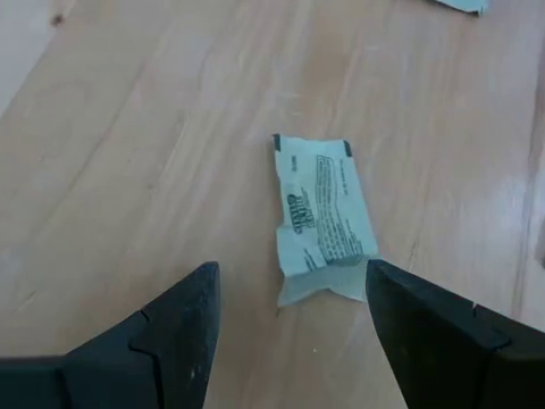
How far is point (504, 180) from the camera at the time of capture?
164 mm

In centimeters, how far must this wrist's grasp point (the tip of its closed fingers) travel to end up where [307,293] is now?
1.6

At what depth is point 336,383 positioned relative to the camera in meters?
0.12

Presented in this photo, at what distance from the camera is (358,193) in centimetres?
13.3

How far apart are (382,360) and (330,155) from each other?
73 mm

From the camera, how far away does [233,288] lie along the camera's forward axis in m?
0.11

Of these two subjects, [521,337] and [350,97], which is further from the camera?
[350,97]

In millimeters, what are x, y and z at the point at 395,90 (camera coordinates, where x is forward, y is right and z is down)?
(155, 51, -47)

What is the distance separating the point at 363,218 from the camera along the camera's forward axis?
13.2 centimetres

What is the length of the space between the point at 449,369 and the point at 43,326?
0.10 meters

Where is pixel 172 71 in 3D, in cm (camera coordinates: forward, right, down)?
(12.3, -3.4, -4.5)

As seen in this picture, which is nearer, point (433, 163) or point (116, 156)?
point (116, 156)

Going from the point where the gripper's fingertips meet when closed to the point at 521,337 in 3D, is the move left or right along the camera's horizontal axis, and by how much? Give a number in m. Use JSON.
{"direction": "right", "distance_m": 0.036}

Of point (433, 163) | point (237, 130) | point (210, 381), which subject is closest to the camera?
point (210, 381)

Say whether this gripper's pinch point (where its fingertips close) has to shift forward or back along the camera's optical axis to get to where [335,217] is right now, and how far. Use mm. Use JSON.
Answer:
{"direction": "forward", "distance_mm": 18}

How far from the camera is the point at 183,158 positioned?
118mm

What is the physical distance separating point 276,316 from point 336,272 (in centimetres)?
2.6

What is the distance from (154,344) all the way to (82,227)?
5.9 cm

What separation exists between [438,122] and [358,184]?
2.14 inches

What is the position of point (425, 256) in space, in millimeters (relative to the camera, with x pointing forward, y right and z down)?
(141, 58, 20)

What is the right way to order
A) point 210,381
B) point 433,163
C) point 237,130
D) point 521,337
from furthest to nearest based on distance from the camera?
point 433,163 > point 237,130 > point 210,381 > point 521,337

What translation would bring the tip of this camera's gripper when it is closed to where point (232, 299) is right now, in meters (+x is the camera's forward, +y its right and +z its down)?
(0.004, -0.018, 0.009)

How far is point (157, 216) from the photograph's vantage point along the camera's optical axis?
4.39 inches

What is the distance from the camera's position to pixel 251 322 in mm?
114

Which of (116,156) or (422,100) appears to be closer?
(116,156)

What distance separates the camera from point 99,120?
0.11 m

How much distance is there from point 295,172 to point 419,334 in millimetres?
66
